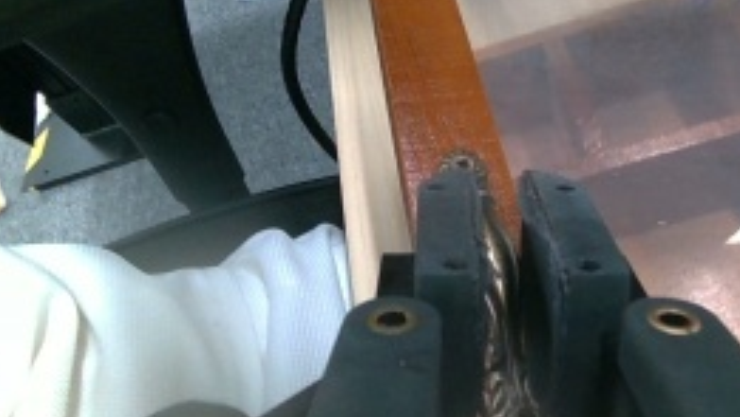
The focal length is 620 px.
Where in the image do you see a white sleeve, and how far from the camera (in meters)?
(194, 313), 0.355 meters

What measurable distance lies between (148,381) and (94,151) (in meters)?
1.375

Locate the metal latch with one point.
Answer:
(500, 401)

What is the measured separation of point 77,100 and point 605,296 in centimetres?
160.7

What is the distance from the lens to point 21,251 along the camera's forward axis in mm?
371

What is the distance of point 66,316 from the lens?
0.317 metres

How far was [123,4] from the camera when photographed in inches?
15.58

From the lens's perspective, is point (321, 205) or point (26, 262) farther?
point (321, 205)

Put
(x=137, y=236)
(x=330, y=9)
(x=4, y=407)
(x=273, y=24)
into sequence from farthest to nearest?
(x=273, y=24) → (x=137, y=236) → (x=330, y=9) → (x=4, y=407)

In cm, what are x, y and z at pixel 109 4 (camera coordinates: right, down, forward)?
(-14.7, -11.7, 36.5)

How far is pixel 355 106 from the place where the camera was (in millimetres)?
322

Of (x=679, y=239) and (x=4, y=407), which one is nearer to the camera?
(x=679, y=239)

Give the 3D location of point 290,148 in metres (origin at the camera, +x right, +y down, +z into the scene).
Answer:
(-0.169, -0.132, 1.378)

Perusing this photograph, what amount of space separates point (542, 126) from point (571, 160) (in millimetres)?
14

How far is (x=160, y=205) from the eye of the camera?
1.424m

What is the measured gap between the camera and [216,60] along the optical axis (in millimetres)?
1629

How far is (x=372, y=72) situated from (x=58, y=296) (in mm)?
195

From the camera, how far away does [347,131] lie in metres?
0.315

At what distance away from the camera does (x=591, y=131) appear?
172 millimetres
